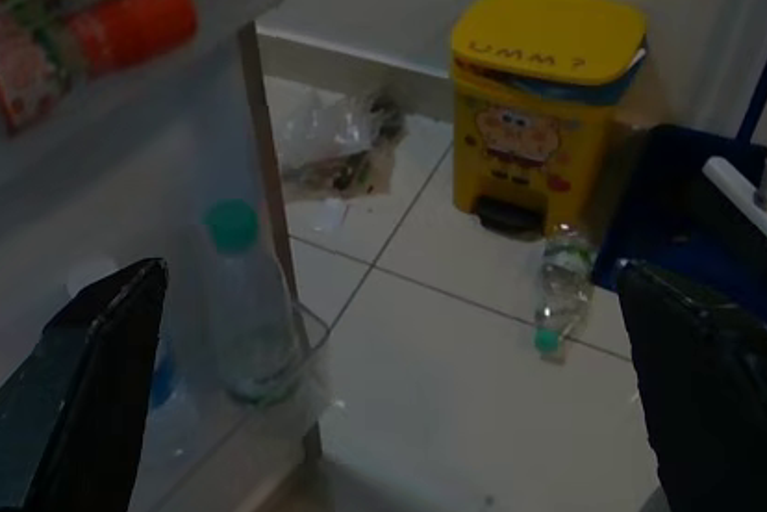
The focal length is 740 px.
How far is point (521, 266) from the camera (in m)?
1.056
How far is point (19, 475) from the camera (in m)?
0.065
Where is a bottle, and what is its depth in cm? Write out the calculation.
Position in the image: (258, 353)
Edge pixels: (209, 310), (287, 294)
Size in the image = sqrt((287 - 209)^2 + (310 - 294)^2) = 80 px
Real size ≈ 5.0 cm
Distance from the camera = focal length * real size / size in the image = 740 * 5.0 / 80 = 46.2 cm
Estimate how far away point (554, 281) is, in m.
1.006
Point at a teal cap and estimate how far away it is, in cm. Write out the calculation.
Position in the image: (230, 221)
Edge pixels: (232, 201), (232, 253)
Size in the image = 253 - 201 = 52 px
Real size ≈ 3.0 cm
Distance from the camera = focal length * real size / size in the image = 740 * 3.0 / 52 = 42.7 cm
